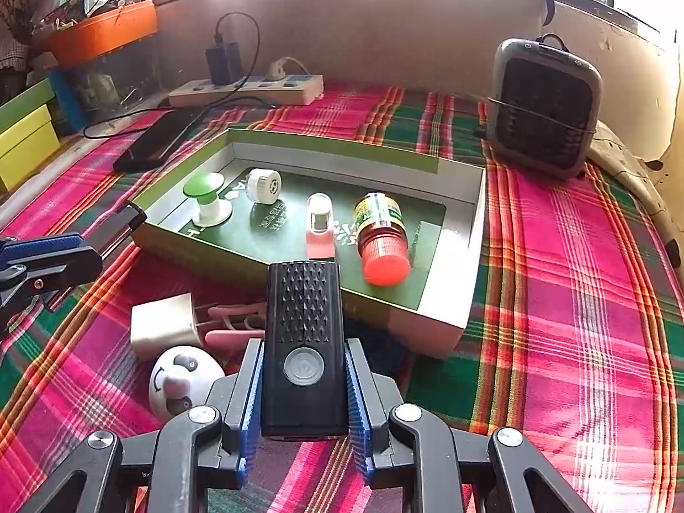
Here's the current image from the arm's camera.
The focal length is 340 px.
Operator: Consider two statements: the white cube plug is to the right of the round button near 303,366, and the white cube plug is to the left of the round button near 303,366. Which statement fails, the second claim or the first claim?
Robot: The first claim
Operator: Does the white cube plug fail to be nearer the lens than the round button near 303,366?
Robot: Yes
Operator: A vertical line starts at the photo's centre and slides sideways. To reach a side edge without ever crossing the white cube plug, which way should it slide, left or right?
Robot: Right
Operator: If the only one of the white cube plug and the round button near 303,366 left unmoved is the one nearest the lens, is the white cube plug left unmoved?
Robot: No
